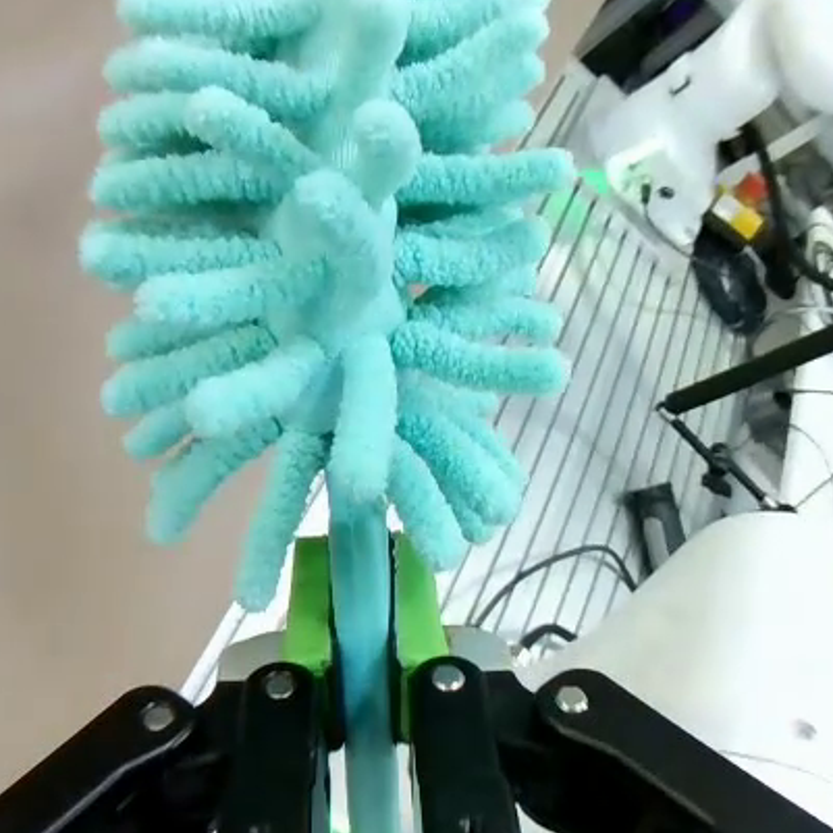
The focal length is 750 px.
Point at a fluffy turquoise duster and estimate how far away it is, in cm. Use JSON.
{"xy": [320, 237], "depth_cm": 9.5}
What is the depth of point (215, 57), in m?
0.094
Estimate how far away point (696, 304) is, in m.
0.966
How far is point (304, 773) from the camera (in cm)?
8.7
